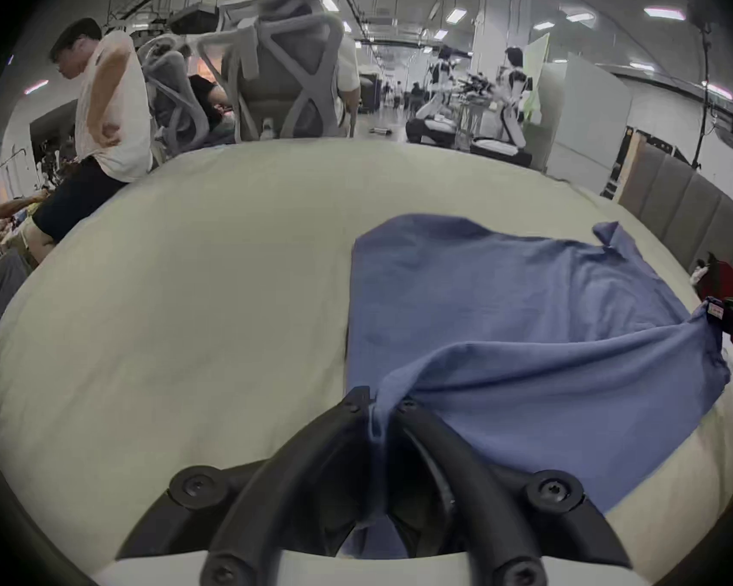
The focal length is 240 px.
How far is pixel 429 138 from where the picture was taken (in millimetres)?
2834

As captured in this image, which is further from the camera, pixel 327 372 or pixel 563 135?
pixel 563 135

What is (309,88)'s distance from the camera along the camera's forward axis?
0.619 meters

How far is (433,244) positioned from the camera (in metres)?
0.232

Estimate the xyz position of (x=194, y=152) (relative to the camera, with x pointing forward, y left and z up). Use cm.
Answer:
(70.5, 68.7, 54.5)

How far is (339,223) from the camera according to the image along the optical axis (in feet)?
0.934

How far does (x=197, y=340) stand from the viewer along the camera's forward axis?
158 millimetres

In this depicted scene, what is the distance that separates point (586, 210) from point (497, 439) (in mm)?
691

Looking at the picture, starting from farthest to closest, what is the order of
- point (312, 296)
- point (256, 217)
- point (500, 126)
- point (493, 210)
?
point (500, 126) → point (493, 210) → point (256, 217) → point (312, 296)

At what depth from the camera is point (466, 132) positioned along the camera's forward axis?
281.1 cm

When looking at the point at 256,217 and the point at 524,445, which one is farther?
the point at 256,217

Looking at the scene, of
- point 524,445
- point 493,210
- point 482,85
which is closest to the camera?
point 524,445

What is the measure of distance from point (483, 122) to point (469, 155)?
2989 millimetres

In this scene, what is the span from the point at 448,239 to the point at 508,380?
153 millimetres

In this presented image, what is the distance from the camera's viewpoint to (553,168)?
2074 mm

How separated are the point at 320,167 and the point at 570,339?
497mm

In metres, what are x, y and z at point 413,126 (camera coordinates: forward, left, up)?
(2.777, -0.617, 2.269)

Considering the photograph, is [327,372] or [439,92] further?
[439,92]

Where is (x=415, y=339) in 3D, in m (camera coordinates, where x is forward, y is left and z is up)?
(0.161, -0.033, -0.032)

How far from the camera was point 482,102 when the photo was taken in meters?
2.364

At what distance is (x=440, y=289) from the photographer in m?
0.193

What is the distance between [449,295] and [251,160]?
1.909 ft

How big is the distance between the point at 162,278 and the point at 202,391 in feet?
0.507
